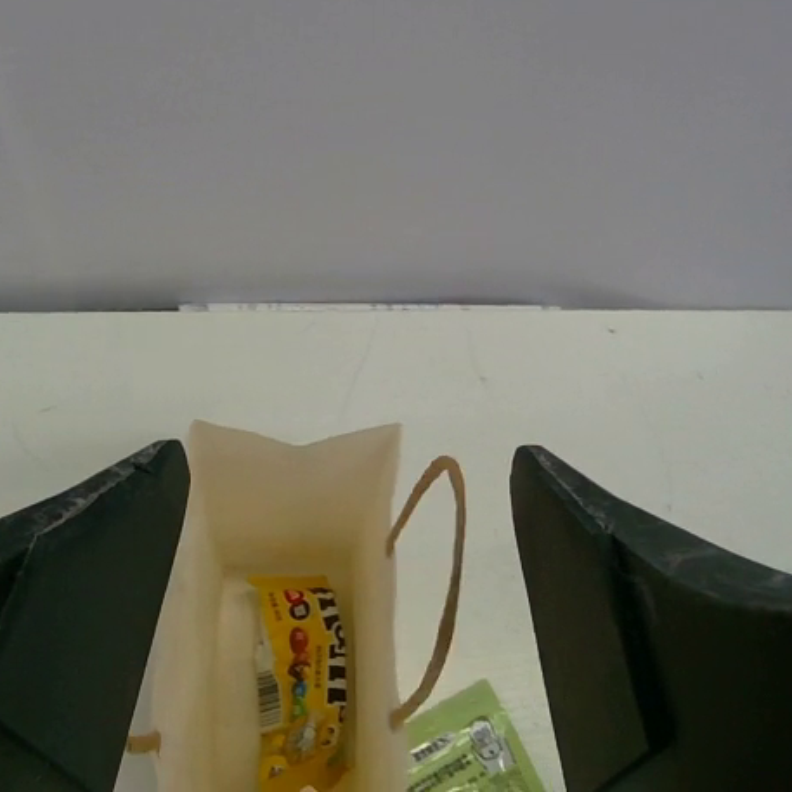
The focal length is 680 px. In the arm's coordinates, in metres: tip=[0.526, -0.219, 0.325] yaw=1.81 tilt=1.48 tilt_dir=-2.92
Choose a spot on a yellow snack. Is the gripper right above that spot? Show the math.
Yellow snack: pixel (300, 649)
Spot straight below the gripper: (268, 690)
Offset right in the image ≈ 0.016 m
Offset up in the image ≈ 0.021 m
Image right, in the arm's axes = (cos(yaw), sin(yaw)) = (cos(1.81), sin(1.81)) = (-0.237, 0.972)
Image up, in the arm's axes = (-sin(yaw), cos(yaw)) = (-0.972, -0.237)
Move = offset right × image right + offset up × image up = 0.016 × (-0.237, 0.972) + 0.021 × (-0.972, -0.237) = (-0.024, 0.011) m
Goal = tip + move = (0.526, -0.219) + (-0.024, 0.011) = (0.502, -0.208) m
Length of the move = √((-0.024)² + 0.011²) = 0.026 m
Lined up (within 0.02 m)? 0.026 ≥ 0.02, so no
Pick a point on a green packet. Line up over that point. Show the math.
Green packet: pixel (465, 747)
Spot straight below the gripper: (268, 690)
Offset right in the image ≈ 0.117 m
Offset up in the image ≈ -0.026 m
Image right, in the arm's axes = (cos(yaw), sin(yaw)) = (cos(1.81), sin(1.81)) = (-0.237, 0.972)
Image up, in the arm's axes = (-sin(yaw), cos(yaw)) = (-0.972, -0.237)
Move = offset right × image right + offset up × image up = 0.117 × (-0.237, 0.972) + (-0.026) × (-0.972, -0.237) = (-0.002, 0.120) m
Goal = tip + move = (0.526, -0.219) + (-0.002, 0.120) = (0.524, -0.099) m
Length of the move = √((-0.002)² + 0.120²) = 0.120 m
Lined up already (within 0.02 m)? 0.120 ≥ 0.02, so no
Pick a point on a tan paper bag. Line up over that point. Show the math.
Tan paper bag: pixel (203, 675)
Spot straight below the gripper: (268, 690)
Offset right in the image ≈ -0.037 m
Offset up in the image ≈ 0.007 m
Image right, in the arm's axes = (cos(yaw), sin(yaw)) = (cos(1.81), sin(1.81)) = (-0.237, 0.972)
Image up, in the arm's axes = (-sin(yaw), cos(yaw)) = (-0.972, -0.237)
Move = offset right × image right + offset up × image up = -0.037 × (-0.237, 0.972) + 0.007 × (-0.972, -0.237) = (0.002, -0.038) m
Goal = tip + move = (0.526, -0.219) + (0.002, -0.038) = (0.528, -0.257) m
Length of the move = √(0.002² + (-0.038)²) = 0.038 m
Lined up already (within 0.02 m)? 0.038 ≥ 0.02, so no
